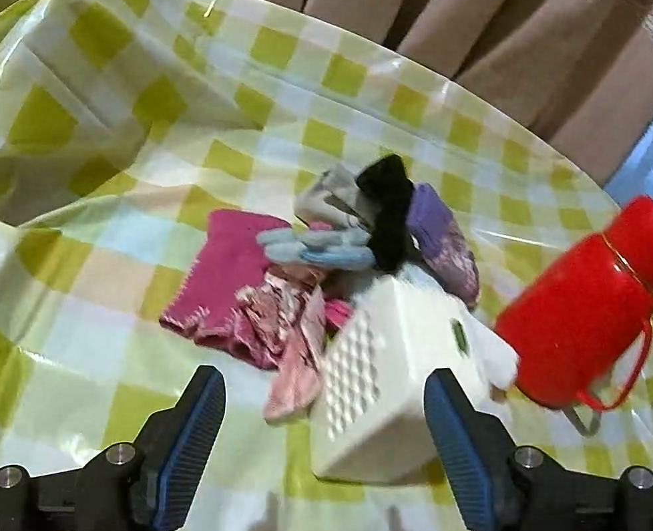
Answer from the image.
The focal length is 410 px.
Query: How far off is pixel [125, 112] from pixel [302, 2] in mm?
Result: About 347 millimeters.
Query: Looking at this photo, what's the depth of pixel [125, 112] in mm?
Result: Close to 347 millimeters.
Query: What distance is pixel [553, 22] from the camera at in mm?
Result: 492 millimeters from the camera.
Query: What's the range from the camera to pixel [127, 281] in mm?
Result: Its depth is about 285 millimeters.
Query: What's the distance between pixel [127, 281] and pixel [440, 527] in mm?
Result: Roughly 290 millimeters in a straight line.
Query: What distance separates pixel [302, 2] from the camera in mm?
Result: 529 millimeters from the camera.
